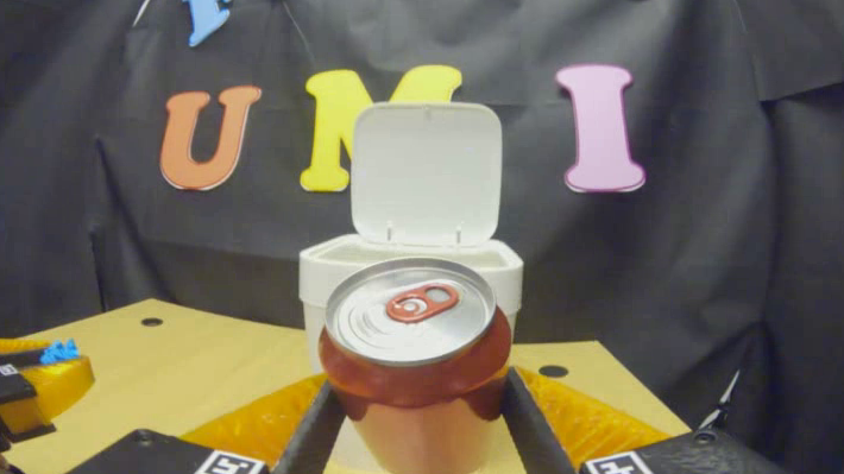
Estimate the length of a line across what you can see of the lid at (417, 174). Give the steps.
Actual span ≈ 18.5 cm
Edge pixels: (351, 174), (501, 174)
Apparent span = 501 - 351 = 150 px
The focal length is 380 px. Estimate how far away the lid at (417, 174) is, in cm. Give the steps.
Depth = focal length × actual span / apparent span = 380 × 18.5 / 150 = 46.9 cm
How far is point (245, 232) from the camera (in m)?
0.792
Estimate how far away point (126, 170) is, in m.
0.810
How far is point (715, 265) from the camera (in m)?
0.616
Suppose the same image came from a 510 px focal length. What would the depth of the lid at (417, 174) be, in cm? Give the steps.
Depth = focal length × actual span / apparent span = 510 × 18.5 / 150 = 62.9 cm
